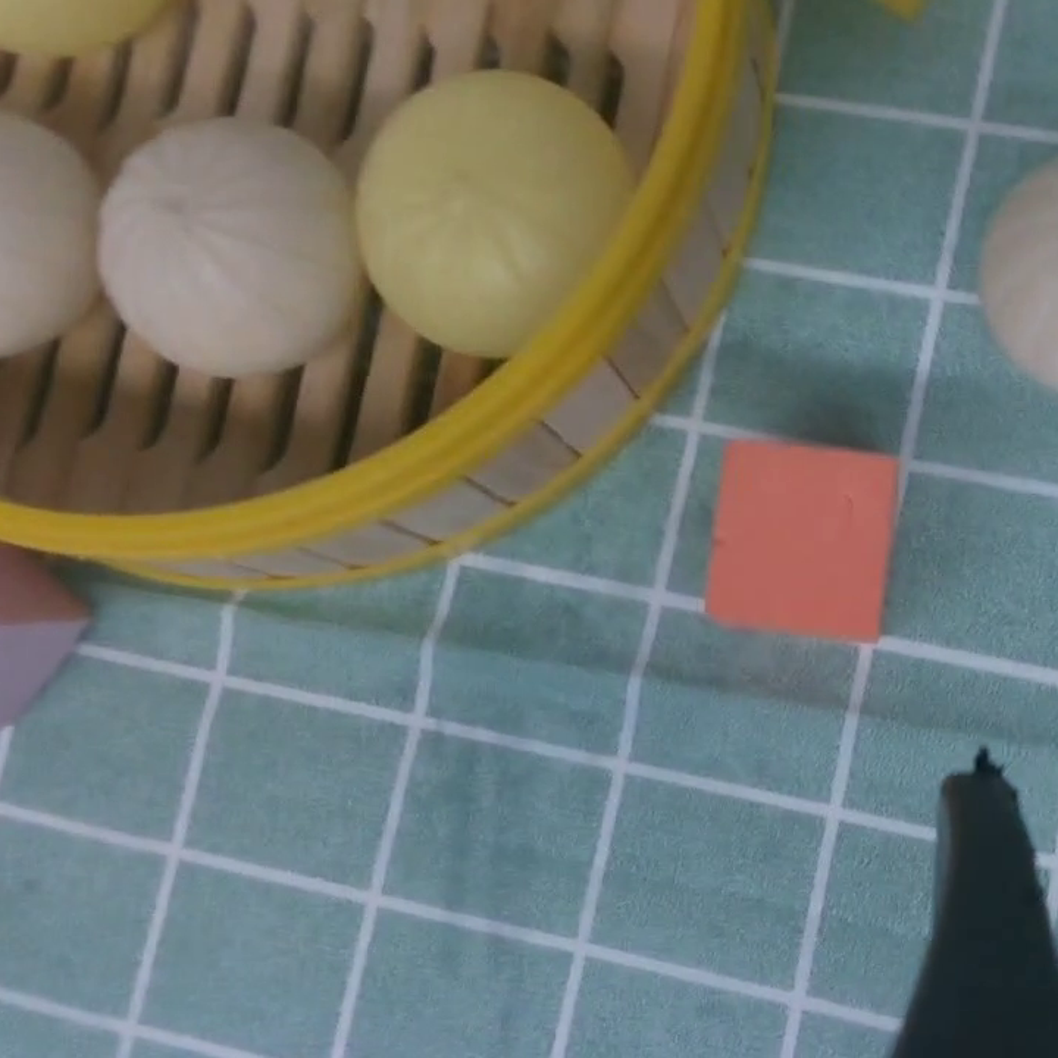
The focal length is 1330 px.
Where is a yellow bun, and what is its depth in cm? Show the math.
Pixel: (497, 171)
Endpoints: (400, 315), (565, 90)
Size in the image = √((565 - 400)² + (315 - 90)²) = 279 px
Real size ≈ 5.4 cm
Depth = focal length · real size / size in the image = 1330 · 5.4 / 279 = 25.7 cm
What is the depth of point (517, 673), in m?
0.297
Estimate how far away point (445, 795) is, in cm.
29.5
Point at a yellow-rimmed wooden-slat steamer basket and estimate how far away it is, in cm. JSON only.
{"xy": [451, 465], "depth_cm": 24.3}
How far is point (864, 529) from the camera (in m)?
0.257
